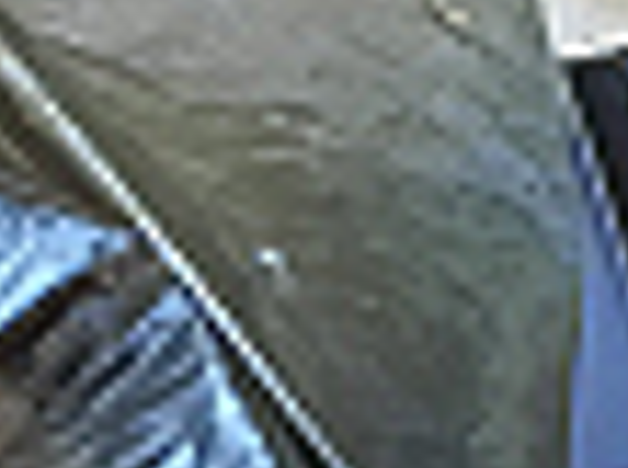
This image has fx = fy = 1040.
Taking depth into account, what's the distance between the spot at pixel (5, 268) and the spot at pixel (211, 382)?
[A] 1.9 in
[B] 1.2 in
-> [B] 1.2 in
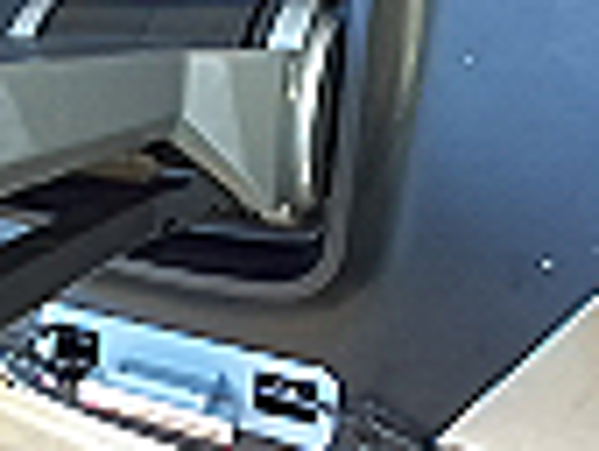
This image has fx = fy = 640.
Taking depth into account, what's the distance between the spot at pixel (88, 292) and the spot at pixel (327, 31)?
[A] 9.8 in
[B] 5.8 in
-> [A] 9.8 in
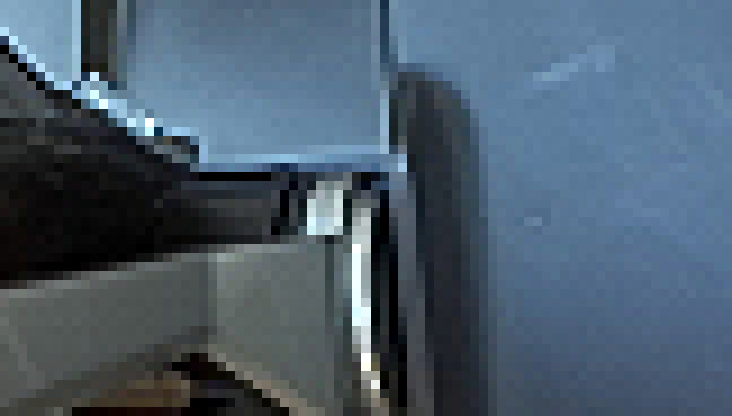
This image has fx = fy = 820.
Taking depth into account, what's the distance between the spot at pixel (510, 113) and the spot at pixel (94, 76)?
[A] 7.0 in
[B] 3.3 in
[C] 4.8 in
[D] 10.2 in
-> [D] 10.2 in
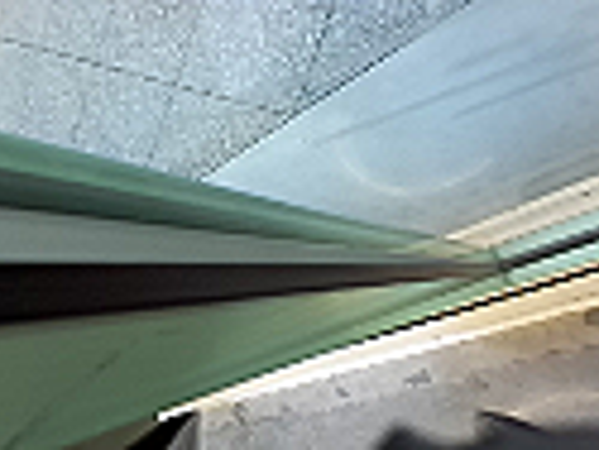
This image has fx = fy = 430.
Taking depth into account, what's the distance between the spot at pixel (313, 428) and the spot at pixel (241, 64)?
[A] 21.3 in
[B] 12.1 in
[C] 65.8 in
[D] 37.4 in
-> [D] 37.4 in
